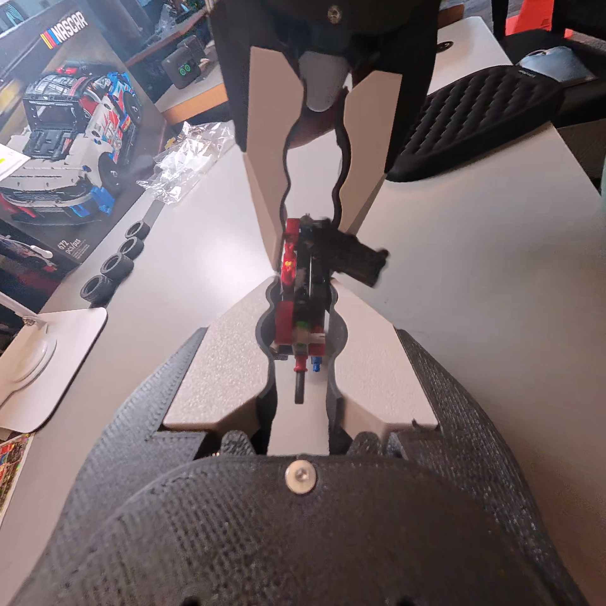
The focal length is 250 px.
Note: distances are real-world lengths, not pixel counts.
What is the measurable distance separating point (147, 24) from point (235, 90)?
4.323m

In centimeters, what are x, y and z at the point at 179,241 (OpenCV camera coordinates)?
(-19.6, -9.7, 40.2)

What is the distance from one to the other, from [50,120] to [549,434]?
0.743 metres

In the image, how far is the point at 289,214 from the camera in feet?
1.092

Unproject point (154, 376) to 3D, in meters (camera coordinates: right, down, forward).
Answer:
(-0.044, 0.022, 0.075)

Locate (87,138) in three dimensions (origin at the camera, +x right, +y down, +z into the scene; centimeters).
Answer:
(-40.4, -30.8, 47.6)

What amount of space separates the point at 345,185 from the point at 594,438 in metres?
0.186

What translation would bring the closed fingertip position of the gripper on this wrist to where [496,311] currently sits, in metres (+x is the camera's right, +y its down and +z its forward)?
(0.138, 0.020, 0.029)

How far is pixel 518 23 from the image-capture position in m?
1.316

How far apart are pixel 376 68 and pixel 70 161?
1.940ft

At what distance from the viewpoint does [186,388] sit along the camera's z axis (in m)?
0.072

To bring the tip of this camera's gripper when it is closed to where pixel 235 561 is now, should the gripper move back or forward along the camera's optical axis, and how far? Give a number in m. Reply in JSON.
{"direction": "back", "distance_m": 0.113}

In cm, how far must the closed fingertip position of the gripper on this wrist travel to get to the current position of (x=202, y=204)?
36.6

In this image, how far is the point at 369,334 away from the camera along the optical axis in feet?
0.302

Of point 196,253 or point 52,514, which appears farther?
point 196,253

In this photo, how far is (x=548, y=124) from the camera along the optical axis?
248mm

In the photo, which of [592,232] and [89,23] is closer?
[592,232]

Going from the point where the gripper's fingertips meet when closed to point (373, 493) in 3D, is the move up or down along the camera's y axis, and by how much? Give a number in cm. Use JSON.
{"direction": "down", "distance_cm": 5.0}

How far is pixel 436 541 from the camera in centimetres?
4.2

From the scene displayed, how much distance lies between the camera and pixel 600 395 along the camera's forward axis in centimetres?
14.0

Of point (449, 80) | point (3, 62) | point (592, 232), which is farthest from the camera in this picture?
point (3, 62)

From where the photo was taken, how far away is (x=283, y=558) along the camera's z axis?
1.59 inches

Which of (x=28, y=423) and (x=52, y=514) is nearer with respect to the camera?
(x=52, y=514)

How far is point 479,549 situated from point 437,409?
2.9 centimetres

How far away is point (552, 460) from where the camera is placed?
13.5 centimetres

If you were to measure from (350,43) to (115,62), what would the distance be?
64.8 cm

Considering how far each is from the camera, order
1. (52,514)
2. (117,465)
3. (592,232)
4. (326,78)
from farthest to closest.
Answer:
1. (52,514)
2. (592,232)
3. (326,78)
4. (117,465)
